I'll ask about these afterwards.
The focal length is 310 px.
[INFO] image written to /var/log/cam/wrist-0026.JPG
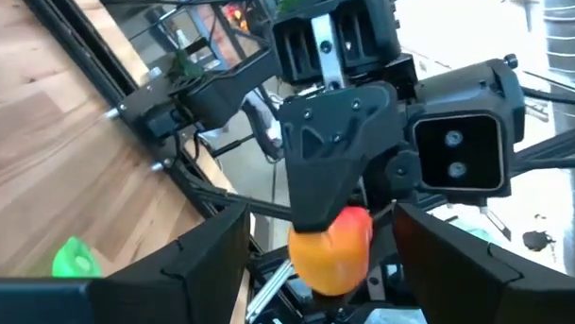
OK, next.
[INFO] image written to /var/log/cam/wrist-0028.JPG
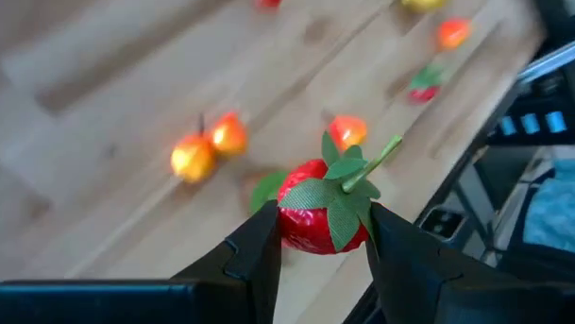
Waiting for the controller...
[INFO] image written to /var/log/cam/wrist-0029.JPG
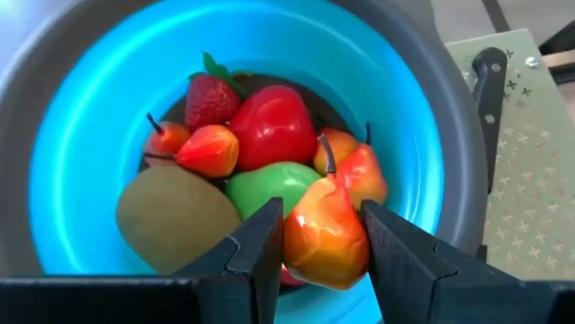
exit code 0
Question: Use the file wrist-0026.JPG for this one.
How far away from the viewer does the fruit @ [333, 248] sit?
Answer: Close to 4.0 inches.

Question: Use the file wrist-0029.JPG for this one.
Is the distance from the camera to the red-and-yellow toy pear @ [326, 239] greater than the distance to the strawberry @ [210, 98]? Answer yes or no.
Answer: no

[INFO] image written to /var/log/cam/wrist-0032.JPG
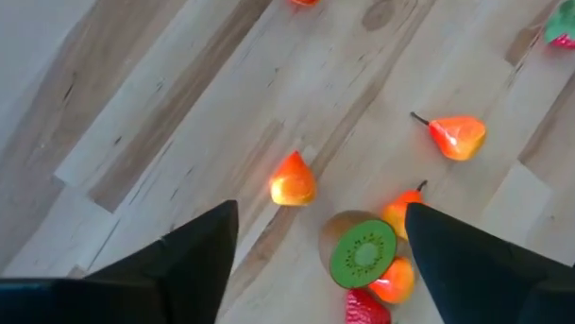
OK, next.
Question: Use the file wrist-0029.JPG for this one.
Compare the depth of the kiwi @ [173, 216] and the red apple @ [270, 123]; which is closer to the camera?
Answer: Should be the kiwi.

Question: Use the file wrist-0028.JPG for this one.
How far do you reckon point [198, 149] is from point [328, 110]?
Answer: It's about 5.6 inches.

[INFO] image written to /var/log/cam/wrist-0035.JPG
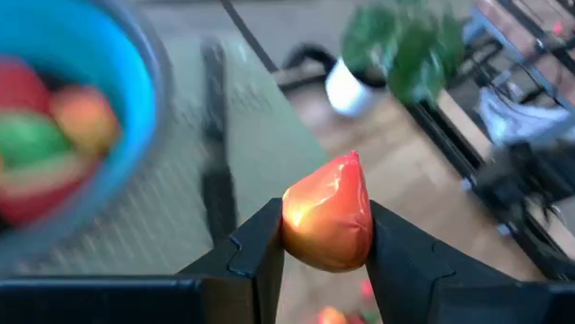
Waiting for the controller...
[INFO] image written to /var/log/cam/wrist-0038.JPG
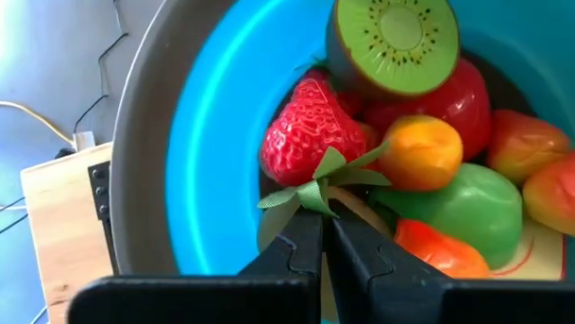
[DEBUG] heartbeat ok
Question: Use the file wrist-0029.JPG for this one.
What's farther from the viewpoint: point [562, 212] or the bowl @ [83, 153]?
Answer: That's point [562, 212].

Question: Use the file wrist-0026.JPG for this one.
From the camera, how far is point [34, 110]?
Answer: It's roughly 13.9 inches from the lens.

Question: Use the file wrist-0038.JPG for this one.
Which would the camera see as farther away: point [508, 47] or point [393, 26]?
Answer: It's point [508, 47].

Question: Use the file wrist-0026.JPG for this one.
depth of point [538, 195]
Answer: Depth: 118.3 inches.

